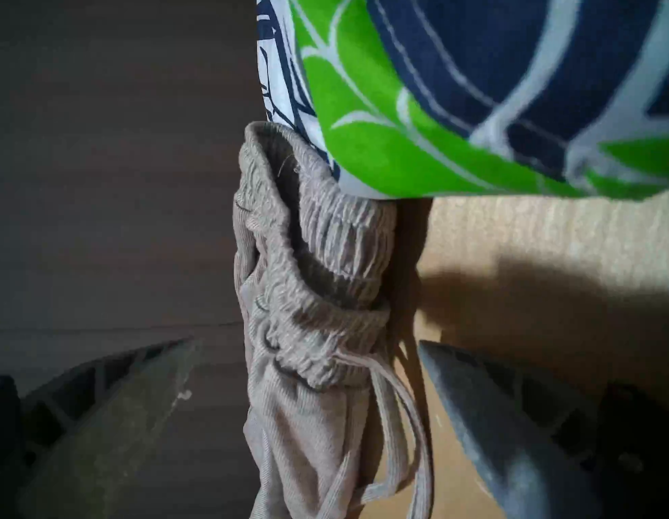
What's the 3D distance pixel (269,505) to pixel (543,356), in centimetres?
26.2
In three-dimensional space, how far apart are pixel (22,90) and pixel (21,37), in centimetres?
12.9
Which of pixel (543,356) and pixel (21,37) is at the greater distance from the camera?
pixel (21,37)
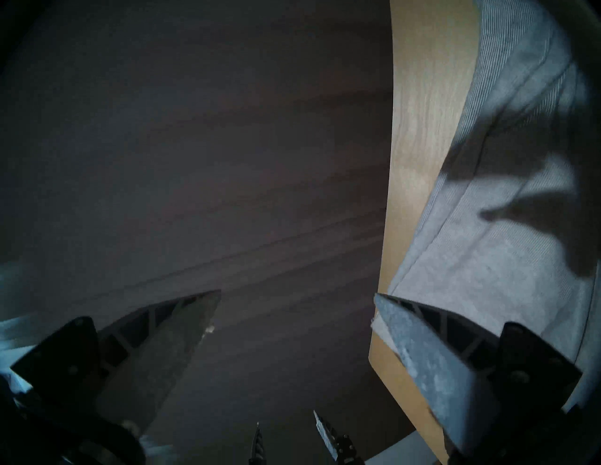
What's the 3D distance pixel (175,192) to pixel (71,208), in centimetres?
13.1
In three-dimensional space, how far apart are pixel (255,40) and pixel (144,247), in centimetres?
26.8
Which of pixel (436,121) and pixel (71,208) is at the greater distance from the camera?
pixel (71,208)
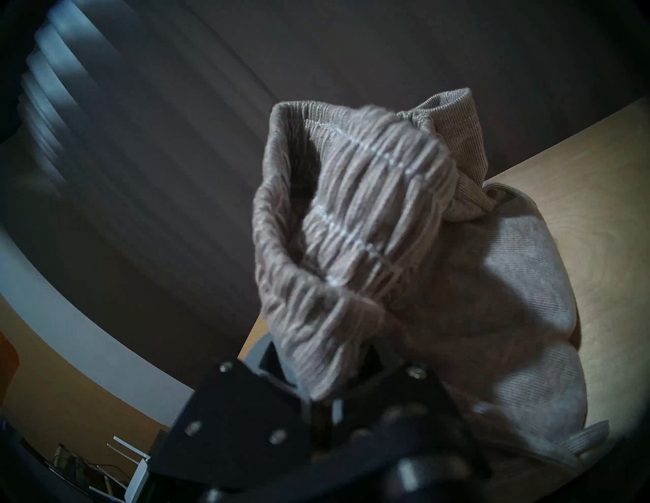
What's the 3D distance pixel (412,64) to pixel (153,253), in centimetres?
173.9
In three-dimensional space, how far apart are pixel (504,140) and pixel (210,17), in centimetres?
98.7
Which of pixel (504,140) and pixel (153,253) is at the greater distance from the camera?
pixel (153,253)
